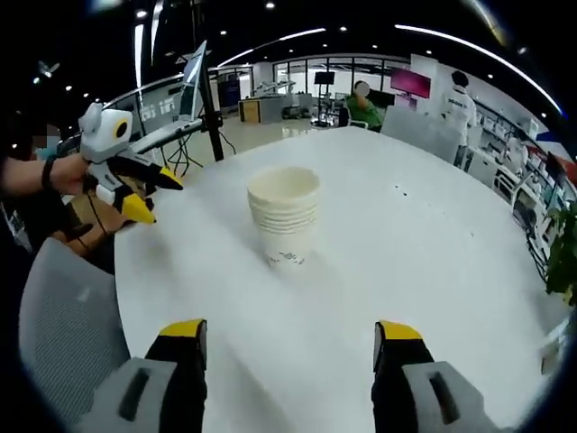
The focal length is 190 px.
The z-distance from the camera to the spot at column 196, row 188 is 43.0 cm.
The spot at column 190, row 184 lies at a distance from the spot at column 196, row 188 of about 4.0 cm.
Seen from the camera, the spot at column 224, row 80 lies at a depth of 418.9 cm.
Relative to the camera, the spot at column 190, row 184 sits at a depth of 44.9 cm.
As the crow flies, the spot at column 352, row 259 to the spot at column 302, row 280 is 8.1 cm.
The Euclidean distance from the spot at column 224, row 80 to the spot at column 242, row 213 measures 622.6 cm.
